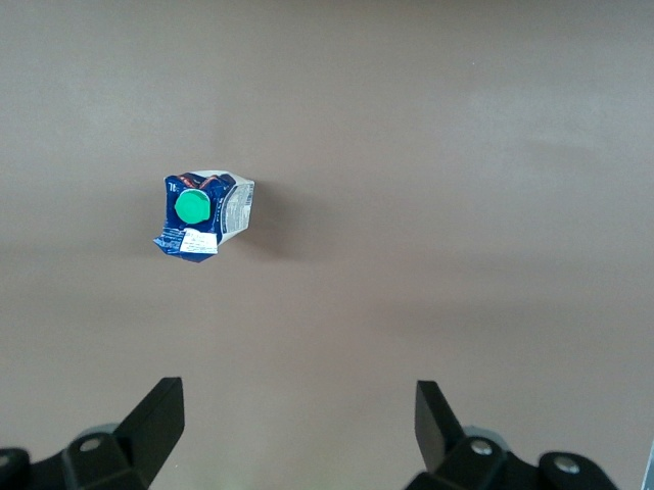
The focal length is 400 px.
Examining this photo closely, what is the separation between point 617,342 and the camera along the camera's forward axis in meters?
0.647

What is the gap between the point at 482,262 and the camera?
610 mm

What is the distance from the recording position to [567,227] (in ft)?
1.981

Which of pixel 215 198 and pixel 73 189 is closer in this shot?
pixel 215 198

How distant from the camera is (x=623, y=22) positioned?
1.791 feet

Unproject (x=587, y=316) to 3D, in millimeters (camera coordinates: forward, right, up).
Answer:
(636, 418, -114)

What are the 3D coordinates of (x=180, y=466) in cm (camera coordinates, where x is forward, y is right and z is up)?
(66.3, -25.2, -37.2)

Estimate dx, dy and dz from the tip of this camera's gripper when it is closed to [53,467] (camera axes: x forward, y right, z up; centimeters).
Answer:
(-6.1, -6.2, 0.2)

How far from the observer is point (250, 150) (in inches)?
22.10

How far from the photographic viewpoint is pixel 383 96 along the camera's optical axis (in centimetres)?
55.4

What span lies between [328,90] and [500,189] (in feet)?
0.954

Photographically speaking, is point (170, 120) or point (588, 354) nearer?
point (170, 120)

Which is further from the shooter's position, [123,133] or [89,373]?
[89,373]

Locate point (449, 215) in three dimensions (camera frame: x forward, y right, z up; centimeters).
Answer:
(59.3, 17.9, 4.6)

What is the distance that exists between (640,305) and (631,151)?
0.250 meters

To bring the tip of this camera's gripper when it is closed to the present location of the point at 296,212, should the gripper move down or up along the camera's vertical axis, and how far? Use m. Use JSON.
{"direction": "up", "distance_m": 0.109}

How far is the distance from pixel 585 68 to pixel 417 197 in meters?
0.296

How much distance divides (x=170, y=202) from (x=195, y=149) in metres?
0.201

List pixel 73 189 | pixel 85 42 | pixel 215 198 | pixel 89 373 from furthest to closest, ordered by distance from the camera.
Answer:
1. pixel 89 373
2. pixel 73 189
3. pixel 85 42
4. pixel 215 198

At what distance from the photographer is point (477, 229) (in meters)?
0.599

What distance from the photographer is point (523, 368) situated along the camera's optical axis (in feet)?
2.133

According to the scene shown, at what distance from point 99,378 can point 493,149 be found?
70.1 centimetres

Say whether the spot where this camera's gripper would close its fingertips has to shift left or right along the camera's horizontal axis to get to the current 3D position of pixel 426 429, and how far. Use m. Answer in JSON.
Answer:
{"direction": "right", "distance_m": 0.044}

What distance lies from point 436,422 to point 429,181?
49.9 centimetres

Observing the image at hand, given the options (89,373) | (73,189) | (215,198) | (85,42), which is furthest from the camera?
(89,373)

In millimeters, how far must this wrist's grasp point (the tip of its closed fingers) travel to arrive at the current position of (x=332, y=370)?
494

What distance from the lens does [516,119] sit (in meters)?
0.568
